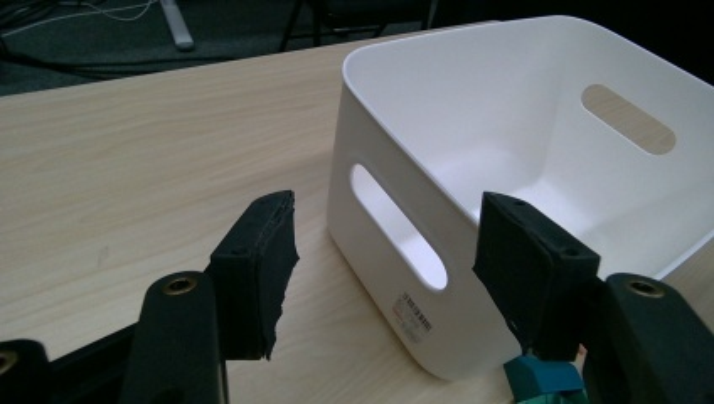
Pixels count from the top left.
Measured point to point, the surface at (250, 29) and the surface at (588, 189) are 1789 millimetres apart.
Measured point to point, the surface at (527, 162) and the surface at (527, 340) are 343 millimetres apart.
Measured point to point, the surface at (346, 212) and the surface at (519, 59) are 210 millimetres apart.
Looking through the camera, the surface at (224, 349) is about 75 millimetres away.
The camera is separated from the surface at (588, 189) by 346 millimetres.
